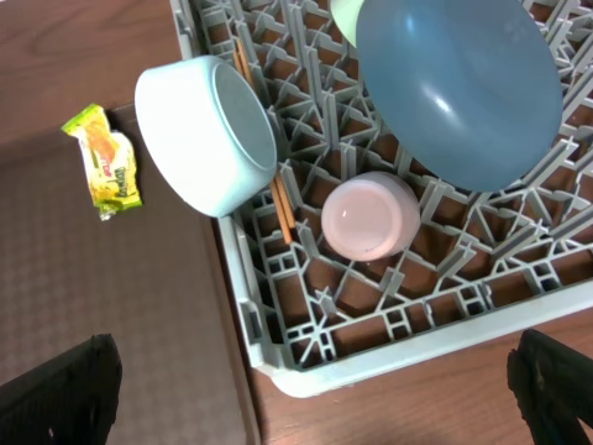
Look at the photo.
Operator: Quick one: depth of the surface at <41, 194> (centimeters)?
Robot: 44.5cm
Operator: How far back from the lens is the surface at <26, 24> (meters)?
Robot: 0.542m
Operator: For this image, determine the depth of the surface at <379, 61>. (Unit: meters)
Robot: 0.285m
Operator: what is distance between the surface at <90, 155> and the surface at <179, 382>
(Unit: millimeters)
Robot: 259mm
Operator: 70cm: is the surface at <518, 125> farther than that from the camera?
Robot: no
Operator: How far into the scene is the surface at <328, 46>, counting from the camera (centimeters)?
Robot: 44.9cm
